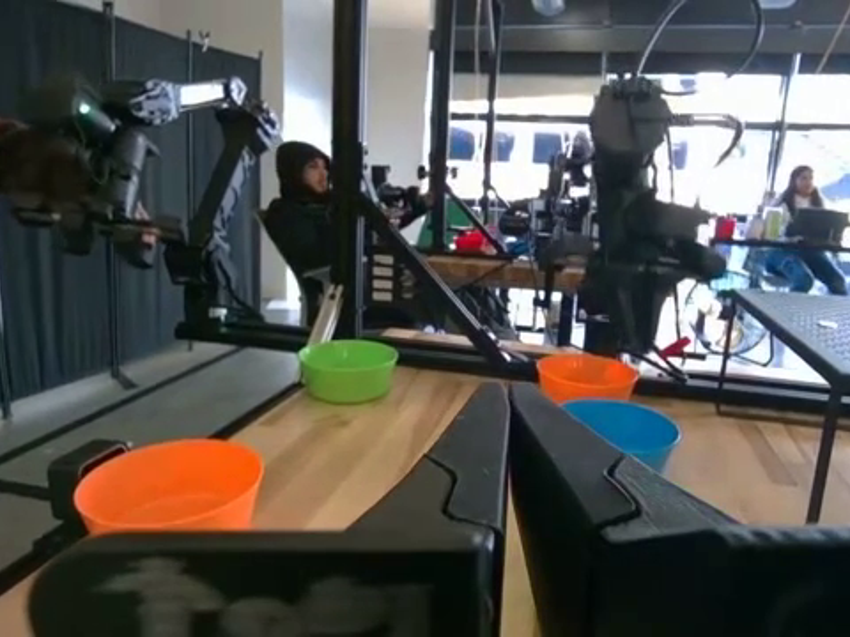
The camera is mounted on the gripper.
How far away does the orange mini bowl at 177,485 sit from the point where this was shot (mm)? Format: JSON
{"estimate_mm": 438}
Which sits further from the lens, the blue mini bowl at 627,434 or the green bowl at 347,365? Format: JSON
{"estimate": "green bowl"}
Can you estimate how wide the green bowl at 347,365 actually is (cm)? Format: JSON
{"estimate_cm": 11}
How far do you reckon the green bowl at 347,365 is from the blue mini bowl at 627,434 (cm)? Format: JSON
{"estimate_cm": 36}
